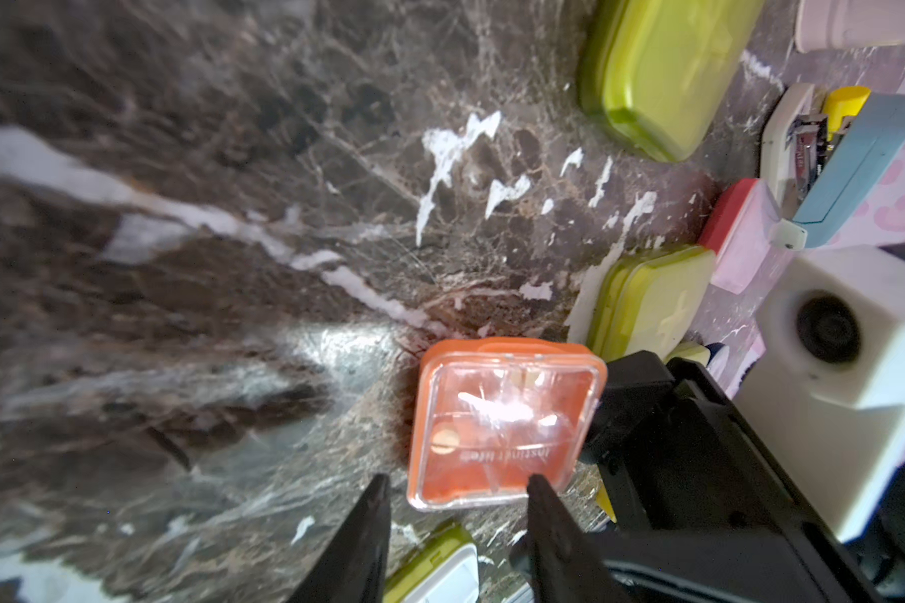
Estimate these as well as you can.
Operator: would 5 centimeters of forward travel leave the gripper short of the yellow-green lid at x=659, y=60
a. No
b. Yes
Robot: b. Yes
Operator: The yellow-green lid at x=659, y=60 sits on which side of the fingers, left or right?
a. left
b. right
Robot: b. right
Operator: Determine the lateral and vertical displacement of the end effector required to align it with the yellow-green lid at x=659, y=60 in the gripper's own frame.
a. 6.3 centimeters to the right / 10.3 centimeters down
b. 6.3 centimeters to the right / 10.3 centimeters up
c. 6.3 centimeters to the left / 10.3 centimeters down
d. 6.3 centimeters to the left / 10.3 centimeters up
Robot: b. 6.3 centimeters to the right / 10.3 centimeters up
